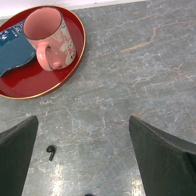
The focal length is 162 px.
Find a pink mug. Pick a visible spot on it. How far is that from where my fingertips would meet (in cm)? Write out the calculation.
Where the fingertips would meet: pixel (82, 119), depth ~ 14.9 cm
Pink mug: pixel (48, 37), depth ~ 30.3 cm
Forward = object depth - fingertip depth = 30.3 - 14.9 = 15.4 cm
Right of the fingertips ~ -6.6 cm
Down from the fingertips ~ -13.4 cm
Total distance = sqrt(forward**2 + right**2 + down**2) = sqrt(15.4**2 + (-6.6)**2 + (-13.4)**2) = 21.5 cm
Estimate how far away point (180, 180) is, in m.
0.070
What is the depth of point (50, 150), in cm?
33.8
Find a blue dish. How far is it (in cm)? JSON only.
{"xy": [6, 53], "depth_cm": 45.0}
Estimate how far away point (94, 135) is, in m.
0.340
